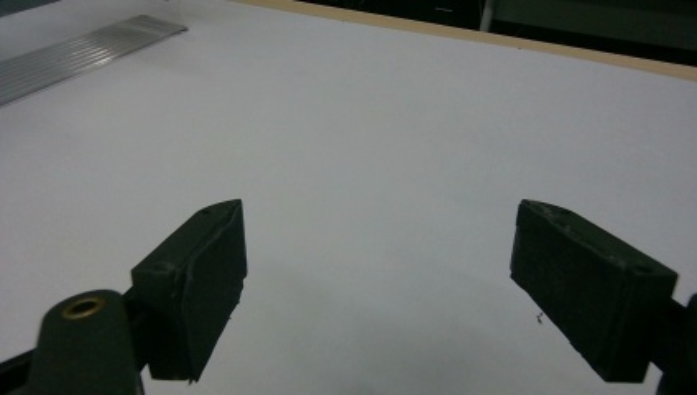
Input: Less than 700 mm between the lens and the tray near (83, 50)?
(A) No
(B) Yes
Output: B
Input: Who's farther from the camera here, the spot at pixel (421, 250) or the spot at pixel (318, 69)?
(A) the spot at pixel (421, 250)
(B) the spot at pixel (318, 69)
Output: B
Input: Which lies at the greater depth: the spot at pixel (595, 218) or the spot at pixel (349, 66)?
(A) the spot at pixel (595, 218)
(B) the spot at pixel (349, 66)
Output: B
